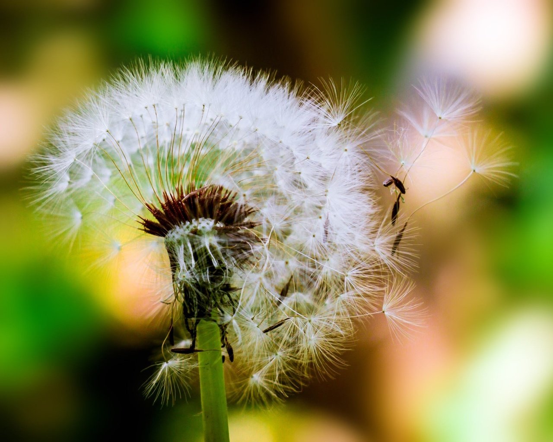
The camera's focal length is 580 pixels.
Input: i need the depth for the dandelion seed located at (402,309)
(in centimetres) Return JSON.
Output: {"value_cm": 6.7}
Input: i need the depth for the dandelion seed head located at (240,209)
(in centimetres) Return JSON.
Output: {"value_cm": 5.9}
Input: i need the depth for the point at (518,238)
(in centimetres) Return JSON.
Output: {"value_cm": 7.1}
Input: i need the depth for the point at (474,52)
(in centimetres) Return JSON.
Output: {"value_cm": 7.2}
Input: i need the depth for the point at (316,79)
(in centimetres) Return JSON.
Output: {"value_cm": 7.2}
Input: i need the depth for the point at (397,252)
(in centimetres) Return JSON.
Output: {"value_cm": 6.7}
